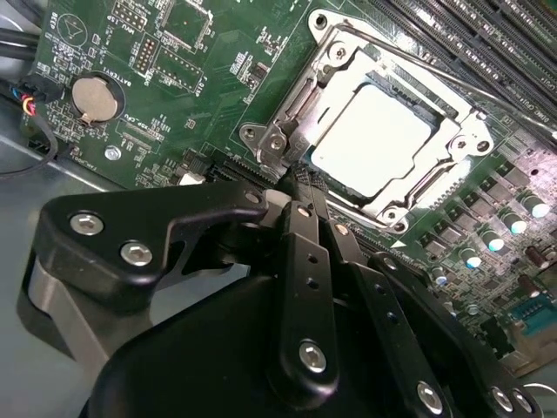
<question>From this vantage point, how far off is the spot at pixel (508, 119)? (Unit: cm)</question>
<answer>15.3 centimeters</answer>
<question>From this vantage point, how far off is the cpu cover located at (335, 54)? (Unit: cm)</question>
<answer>13.7 centimeters</answer>
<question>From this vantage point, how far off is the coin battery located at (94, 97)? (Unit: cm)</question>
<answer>15.1 centimeters</answer>
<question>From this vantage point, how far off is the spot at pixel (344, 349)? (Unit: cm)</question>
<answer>7.6 centimeters</answer>
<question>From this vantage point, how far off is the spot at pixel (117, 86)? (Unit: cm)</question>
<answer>15.3 centimeters</answer>
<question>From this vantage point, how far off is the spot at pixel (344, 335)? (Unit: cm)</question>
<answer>8.0 centimeters</answer>
